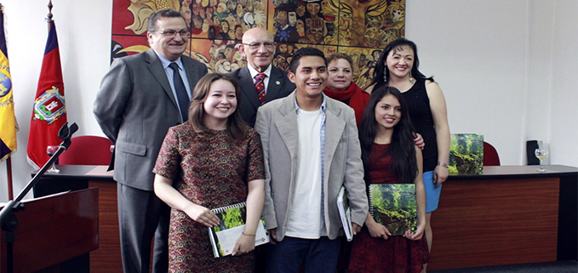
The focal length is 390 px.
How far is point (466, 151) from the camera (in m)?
2.832
